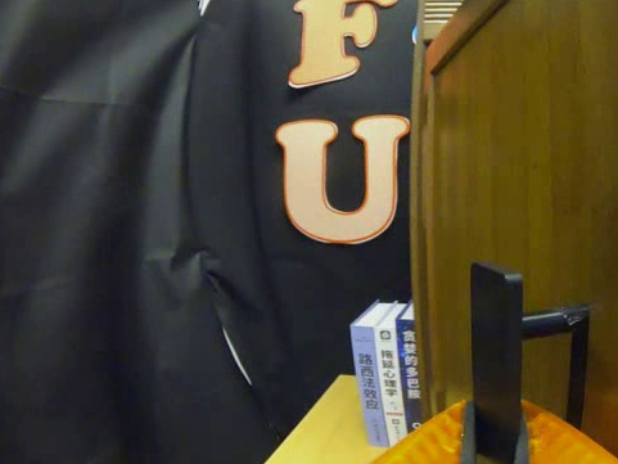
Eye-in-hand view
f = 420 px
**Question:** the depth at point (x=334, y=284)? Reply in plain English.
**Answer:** 95.4 cm or so.

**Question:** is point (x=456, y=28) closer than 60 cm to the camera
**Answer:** Yes.

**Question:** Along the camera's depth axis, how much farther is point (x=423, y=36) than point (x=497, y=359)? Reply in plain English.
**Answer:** I'd say 22.0 cm.

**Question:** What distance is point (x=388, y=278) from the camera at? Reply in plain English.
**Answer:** The camera is 90.1 cm from point (x=388, y=278).

